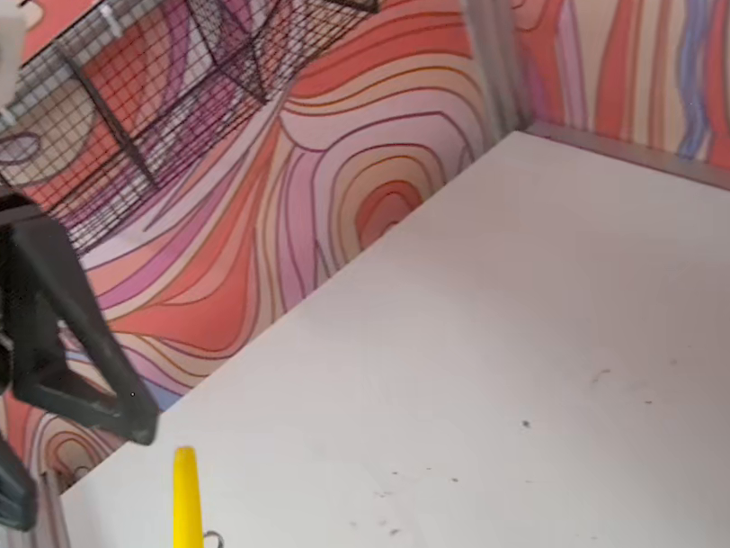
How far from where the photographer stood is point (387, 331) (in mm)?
680

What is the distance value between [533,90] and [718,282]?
0.342m

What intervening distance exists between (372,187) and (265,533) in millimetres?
443

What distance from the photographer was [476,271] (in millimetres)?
701

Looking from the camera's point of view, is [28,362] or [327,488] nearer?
[28,362]

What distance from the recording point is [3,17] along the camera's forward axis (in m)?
0.133

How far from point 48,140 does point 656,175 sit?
0.601 meters

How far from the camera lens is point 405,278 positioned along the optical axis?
72.9cm

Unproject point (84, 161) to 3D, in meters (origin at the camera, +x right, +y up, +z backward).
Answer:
(-0.294, 0.114, -0.596)

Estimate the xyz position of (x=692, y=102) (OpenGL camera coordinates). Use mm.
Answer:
(285, 144, -699)

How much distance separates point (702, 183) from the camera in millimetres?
697

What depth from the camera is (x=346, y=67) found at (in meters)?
0.744

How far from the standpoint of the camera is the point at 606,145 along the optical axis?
790 millimetres

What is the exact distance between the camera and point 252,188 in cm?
72.8

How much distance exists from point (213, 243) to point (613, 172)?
0.427 m

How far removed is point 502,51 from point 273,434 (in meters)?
0.512

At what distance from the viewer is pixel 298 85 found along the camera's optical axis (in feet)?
2.355

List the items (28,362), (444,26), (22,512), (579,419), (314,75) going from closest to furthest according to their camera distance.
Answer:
1. (22,512)
2. (28,362)
3. (579,419)
4. (314,75)
5. (444,26)

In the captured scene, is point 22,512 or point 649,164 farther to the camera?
point 649,164

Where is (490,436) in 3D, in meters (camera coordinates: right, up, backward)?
(0.097, -0.131, -0.552)

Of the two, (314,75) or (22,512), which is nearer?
(22,512)

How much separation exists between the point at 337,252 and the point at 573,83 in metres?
0.310

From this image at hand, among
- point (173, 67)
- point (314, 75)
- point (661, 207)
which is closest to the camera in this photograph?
point (173, 67)
